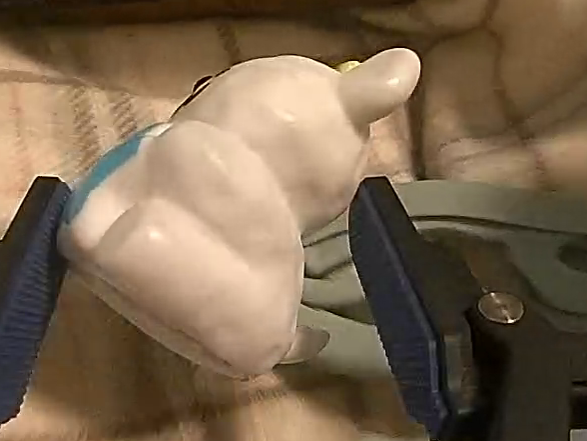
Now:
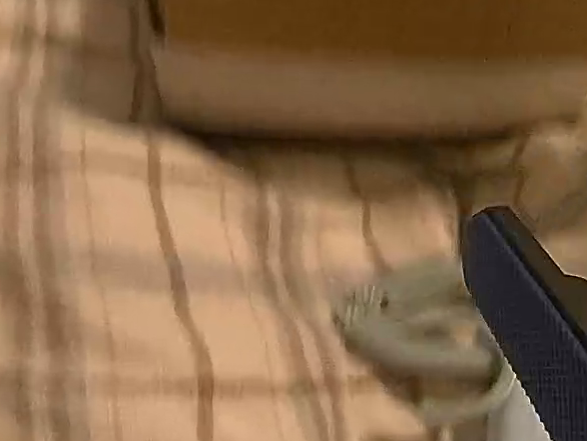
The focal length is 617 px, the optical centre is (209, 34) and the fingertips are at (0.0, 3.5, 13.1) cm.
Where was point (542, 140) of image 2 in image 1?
out of view
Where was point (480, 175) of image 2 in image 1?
[438, 41]
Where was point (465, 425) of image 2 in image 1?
out of view
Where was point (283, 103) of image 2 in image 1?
out of view
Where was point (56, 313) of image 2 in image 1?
out of view
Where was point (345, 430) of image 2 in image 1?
out of view
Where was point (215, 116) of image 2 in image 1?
out of view
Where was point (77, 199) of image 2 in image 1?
out of view
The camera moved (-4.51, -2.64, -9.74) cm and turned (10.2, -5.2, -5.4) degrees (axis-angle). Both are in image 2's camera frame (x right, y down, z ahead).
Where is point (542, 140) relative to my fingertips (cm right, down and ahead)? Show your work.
Match in image 1: out of view, so can't triangulate
Depth by eye ≈ 25.0 cm
Right of the camera ≈ 15.3 cm
Down from the camera ≈ 4.9 cm
Offset = (right, down, depth) - fingertips = (15.3, 4.9, 25.0) - (0.0, 3.5, 13.1) = (15.3, 1.4, 11.9) cm
If I closed now, would that point be between the fingertips? no
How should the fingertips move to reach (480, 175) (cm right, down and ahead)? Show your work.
Match in image 1: (438, 41)
Lens distortion: too large to triangulate
Depth by eye ≈ 27.7 cm
Right of the camera ≈ 13.4 cm
Down from the camera ≈ 6.9 cm
Offset = (right, down, depth) - fingertips = (13.4, 6.9, 27.7) - (0.0, 3.5, 13.1) = (13.4, 3.4, 14.6) cm
If I closed now, would that point be between the fingertips? no
